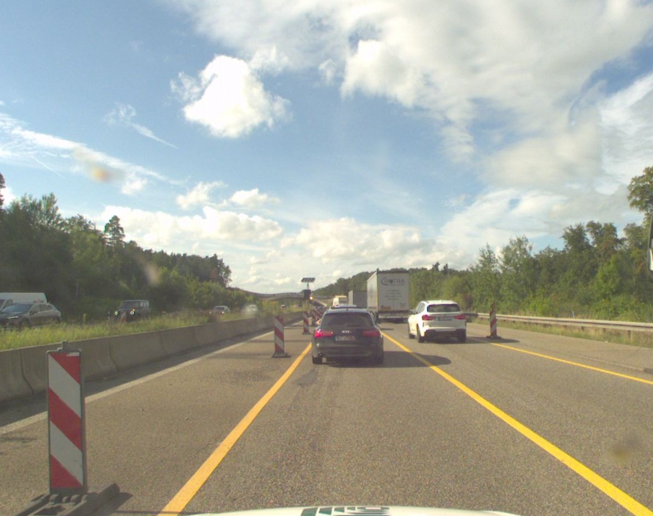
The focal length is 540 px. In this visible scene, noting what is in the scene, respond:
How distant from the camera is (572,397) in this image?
8.31 metres

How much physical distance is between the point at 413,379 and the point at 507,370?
258 cm

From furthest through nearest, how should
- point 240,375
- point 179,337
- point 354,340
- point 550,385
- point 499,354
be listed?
point 179,337
point 499,354
point 354,340
point 240,375
point 550,385

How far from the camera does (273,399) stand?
28.2 ft

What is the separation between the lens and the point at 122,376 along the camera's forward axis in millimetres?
11907

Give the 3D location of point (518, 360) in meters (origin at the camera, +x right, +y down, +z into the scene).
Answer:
(5.08, 2.69, 13.99)

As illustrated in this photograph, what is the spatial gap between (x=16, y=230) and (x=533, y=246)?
70787 millimetres

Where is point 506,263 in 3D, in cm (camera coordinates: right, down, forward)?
(2299, 90, 6842)

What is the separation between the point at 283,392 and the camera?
31.1 feet

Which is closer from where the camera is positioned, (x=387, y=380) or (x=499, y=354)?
(x=387, y=380)

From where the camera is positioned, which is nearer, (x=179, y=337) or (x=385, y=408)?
(x=385, y=408)

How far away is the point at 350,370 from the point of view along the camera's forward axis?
40.1 ft

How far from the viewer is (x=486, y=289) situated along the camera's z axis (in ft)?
258

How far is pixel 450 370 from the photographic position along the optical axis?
12064 mm

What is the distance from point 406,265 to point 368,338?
97.3 feet

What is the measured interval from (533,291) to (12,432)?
219ft

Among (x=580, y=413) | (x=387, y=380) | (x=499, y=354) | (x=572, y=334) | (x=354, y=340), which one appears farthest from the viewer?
(x=572, y=334)

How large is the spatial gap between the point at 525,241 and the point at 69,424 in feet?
226

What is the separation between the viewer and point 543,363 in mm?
12938

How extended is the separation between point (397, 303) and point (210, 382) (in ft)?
105

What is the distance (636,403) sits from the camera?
7726mm

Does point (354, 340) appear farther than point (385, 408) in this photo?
Yes

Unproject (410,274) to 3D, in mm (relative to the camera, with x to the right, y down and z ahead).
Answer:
(6550, 1354, 41774)
